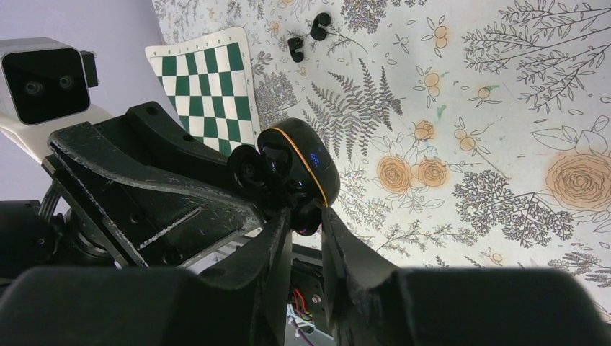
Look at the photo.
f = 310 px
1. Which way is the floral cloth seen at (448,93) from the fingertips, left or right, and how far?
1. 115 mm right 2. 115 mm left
1
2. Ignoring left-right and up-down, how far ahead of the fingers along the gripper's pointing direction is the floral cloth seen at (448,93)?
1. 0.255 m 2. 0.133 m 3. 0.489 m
2
